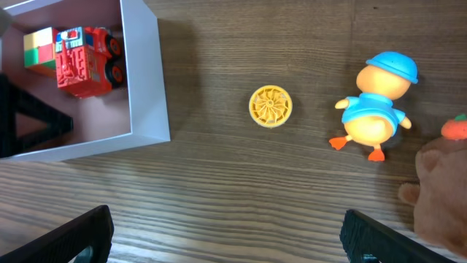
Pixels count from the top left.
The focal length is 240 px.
Operator: How wide should I open the fingers to get around the yellow disc located at (270, 106)? (Unit: mm)
Robot: 50 mm.
Operator: Of the two, the yellow disc located at (270, 106) and the duck located at (372, 120), which one is farther back?
Robot: The yellow disc.
